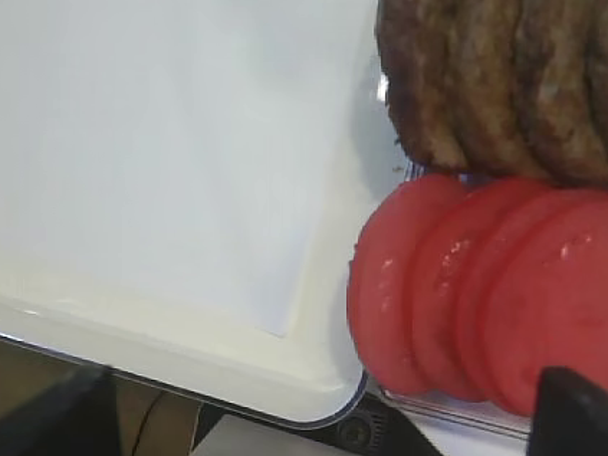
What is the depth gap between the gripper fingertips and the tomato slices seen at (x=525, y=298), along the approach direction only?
~11.0 centimeters

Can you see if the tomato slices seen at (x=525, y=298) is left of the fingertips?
No

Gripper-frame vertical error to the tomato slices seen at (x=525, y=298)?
2.5 centimeters down

